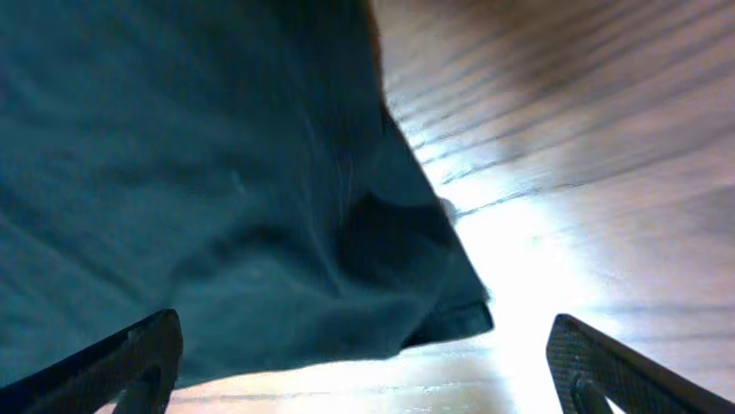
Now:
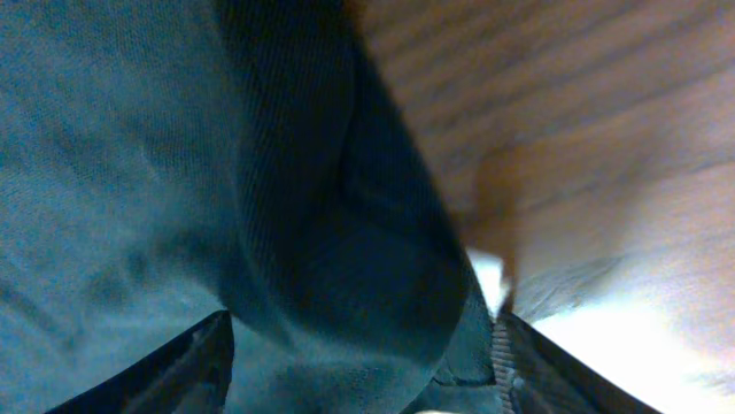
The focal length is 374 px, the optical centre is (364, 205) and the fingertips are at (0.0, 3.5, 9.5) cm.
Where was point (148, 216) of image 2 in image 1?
[231, 217]
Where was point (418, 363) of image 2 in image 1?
[423, 300]
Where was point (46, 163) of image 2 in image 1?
[158, 181]
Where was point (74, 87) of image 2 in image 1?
[185, 135]
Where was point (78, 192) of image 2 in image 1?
[178, 200]
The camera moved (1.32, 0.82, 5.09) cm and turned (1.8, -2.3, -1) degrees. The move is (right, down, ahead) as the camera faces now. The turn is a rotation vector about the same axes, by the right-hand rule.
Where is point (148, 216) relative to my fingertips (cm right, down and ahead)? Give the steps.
In image 1: (231, 217)
Lens distortion: small
Without the rotation = (231, 217) rotated by (-1.8, 2.3, 1) degrees = (247, 226)
Disparity in x = 247 - 148 = 99 px
Pixels from centre = 247 - 364 = -117 px
Depth = (focal length * move right - pixels from centre * move ahead) / disparity = (374 * 1.32 - (-117) * 5.09) / 99 = (493.68 - (-595.53)) / 99 = 1089.21 / 99 = 11.0 cm
Right of the camera = (x - centre x) * depth / focal length = (148 - 364) * 11.0 / 374 = -6.4 cm
Down from the camera = (y - centre y) * depth / focal length = (216 - 205) * 11.0 / 374 = 0.3 cm
Offset = (right, down, depth) - fingertips = (-6.4, 0.3, 11.0) - (0.0, 3.5, 9.5) = (-6.4, -3.2, 1.5) cm
Would closing now pinch that exact spot? no
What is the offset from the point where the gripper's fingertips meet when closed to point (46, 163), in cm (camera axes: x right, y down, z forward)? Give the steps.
In image 1: (158, 181)
Lens distortion: small
Without the rotation = (158, 181) rotated by (-1.8, 2.3, 1) degrees = (178, 190)
Disparity in x = 178 - 46 = 132 px
Pixels from centre = 178 - 364 = -186 px
Depth = (focal length * move right - pixels from centre * move ahead) / disparity = (374 * 1.32 - (-186) * 5.09) / 132 = (493.68 - (-946.74)) / 132 = 1440.42 / 132 = 10.9 cm
Right of the camera = (x - centre x) * depth / focal length = (46 - 364) * 10.9 / 374 = -9.3 cm
Down from the camera = (y - centre y) * depth / focal length = (163 - 205) * 10.9 / 374 = -1.2 cm
Offset = (right, down, depth) - fingertips = (-9.3, -1.2, 10.9) - (0.0, 3.5, 9.5) = (-9.3, -4.7, 1.4) cm
Would closing now pinch that exact spot? no
